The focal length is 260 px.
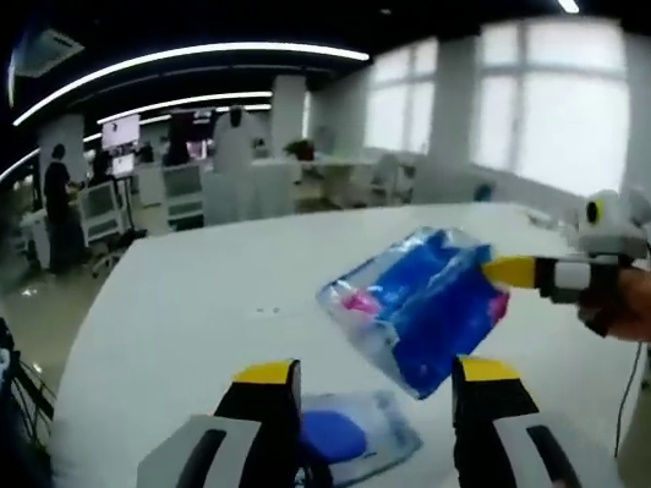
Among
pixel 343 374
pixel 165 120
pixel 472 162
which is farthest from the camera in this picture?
pixel 165 120

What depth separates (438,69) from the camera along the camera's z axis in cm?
250.9

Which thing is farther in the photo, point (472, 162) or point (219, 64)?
point (219, 64)

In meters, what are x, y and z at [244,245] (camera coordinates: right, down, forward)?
(-0.256, 0.003, 0.788)

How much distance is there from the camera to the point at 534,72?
142.6cm

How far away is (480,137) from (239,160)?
2.494 meters

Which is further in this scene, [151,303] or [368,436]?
[151,303]

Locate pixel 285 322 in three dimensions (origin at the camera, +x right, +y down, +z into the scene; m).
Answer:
(-0.076, 0.142, 0.460)

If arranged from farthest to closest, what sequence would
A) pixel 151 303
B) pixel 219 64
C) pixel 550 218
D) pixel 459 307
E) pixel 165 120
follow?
pixel 165 120, pixel 219 64, pixel 550 218, pixel 151 303, pixel 459 307

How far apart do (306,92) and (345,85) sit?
3.225 feet

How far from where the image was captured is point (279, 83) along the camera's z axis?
4.780 meters

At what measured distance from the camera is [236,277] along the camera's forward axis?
0.610 m

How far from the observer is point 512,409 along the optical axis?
0.179ft

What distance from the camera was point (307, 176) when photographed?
16.292ft

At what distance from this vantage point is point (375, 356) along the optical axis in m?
0.154

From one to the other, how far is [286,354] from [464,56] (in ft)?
10.894

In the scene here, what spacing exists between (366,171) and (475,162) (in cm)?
134.8

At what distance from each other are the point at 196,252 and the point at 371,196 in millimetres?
2519

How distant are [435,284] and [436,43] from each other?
3.719m

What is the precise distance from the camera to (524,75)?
1536 millimetres

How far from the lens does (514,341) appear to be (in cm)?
36.1

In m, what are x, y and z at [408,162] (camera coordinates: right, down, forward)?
(0.938, -0.966, 2.820)
